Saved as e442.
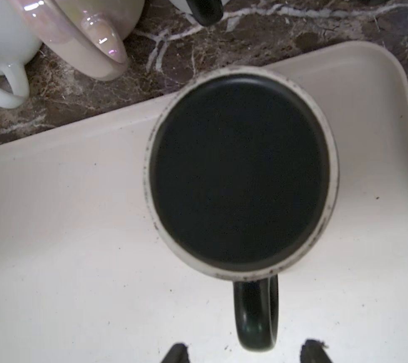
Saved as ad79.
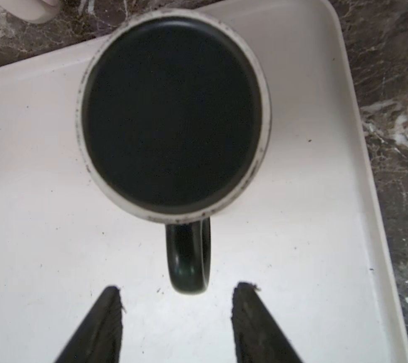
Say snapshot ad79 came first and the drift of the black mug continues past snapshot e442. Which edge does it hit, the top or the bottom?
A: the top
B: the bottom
B: the bottom
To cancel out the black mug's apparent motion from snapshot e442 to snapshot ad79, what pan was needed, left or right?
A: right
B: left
B: left
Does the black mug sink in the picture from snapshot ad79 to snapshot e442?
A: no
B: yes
B: yes
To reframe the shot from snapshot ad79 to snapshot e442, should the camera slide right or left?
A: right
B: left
B: left
